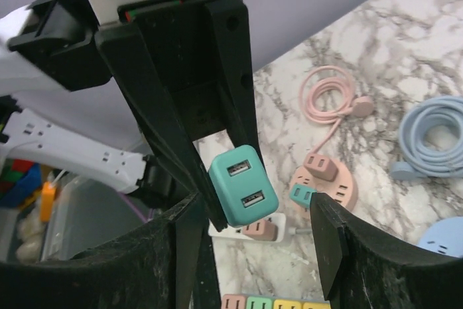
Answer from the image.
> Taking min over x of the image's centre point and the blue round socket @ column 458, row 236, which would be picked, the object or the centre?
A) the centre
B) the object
A)
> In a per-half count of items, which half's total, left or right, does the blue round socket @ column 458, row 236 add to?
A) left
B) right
B)
